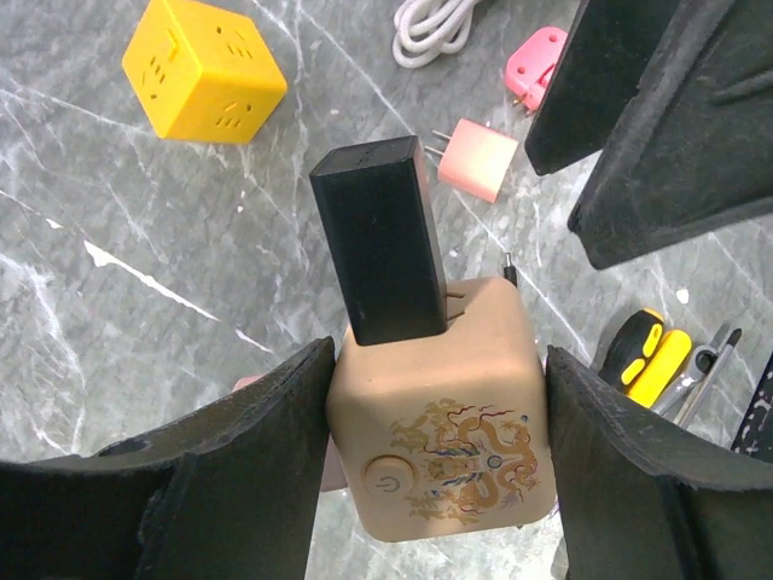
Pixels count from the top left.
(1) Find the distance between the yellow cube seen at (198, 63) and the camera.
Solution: 10.9 in
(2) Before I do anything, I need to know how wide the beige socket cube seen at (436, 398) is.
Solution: 2.1 in
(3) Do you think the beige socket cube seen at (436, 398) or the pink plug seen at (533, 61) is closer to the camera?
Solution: The beige socket cube
